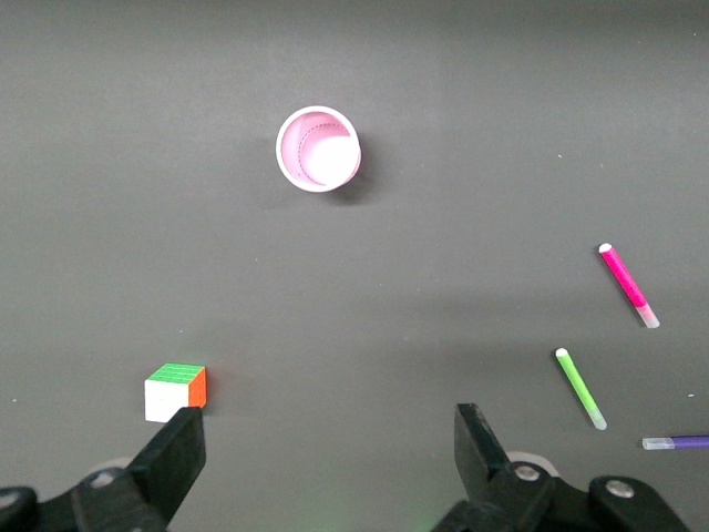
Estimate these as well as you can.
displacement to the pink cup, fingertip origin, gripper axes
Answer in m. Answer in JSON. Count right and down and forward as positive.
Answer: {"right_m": -0.041, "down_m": -0.176, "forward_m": 0.402}
